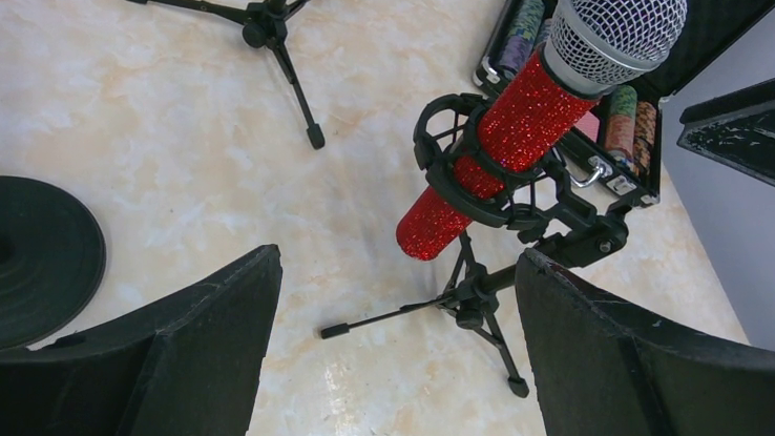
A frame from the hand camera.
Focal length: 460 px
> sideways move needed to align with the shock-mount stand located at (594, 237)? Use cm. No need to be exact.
12 cm to the right to line up with the shock-mount stand located at (594, 237).
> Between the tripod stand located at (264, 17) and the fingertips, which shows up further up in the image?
The tripod stand located at (264, 17) is further up in the image.
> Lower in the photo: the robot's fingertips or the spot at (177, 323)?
The spot at (177, 323) is lower in the photo.
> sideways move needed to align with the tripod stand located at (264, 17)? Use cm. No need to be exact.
12 cm to the left to line up with the tripod stand located at (264, 17).
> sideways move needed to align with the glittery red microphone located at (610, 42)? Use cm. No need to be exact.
8 cm to the right to line up with the glittery red microphone located at (610, 42).
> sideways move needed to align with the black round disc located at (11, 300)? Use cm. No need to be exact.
22 cm to the left to line up with the black round disc located at (11, 300).
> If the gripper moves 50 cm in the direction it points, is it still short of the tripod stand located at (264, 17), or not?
no
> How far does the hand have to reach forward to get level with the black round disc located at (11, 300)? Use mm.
About 42 mm, forward only.
